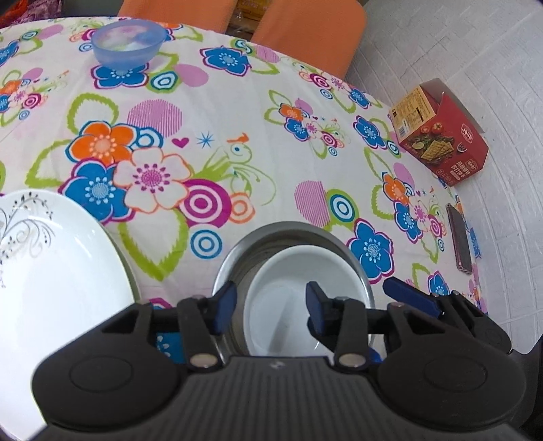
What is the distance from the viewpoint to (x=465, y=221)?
51.6 cm

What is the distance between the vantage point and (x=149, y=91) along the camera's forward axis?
0.779ft

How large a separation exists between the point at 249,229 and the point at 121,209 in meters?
0.119

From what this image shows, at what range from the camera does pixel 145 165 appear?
206mm

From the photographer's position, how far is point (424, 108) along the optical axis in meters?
0.416

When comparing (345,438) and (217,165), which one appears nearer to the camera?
(345,438)

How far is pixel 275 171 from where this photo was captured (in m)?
0.278

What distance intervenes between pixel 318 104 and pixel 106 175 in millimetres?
333

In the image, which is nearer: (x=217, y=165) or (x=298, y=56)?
(x=217, y=165)

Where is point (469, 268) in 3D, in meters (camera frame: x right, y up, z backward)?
(0.408, -0.092, -0.430)

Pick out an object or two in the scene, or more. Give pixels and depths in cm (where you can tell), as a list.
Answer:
- red box (441,136): 42.5 cm
- big white plate (51,271)
- table (238,102): 29.5 cm
- metal bowl (353,258)
- phone (460,244): 44.1 cm
- see-through blue bowl (129,42)

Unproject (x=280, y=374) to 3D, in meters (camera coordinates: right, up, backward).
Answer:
(0.000, -0.037, -0.054)

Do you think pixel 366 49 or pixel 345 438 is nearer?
pixel 345 438

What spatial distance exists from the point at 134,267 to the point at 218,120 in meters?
0.186

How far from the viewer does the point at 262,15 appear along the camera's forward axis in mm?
850

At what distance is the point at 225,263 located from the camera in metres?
0.162

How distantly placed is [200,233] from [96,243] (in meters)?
0.094

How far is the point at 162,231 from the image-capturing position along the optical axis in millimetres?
194
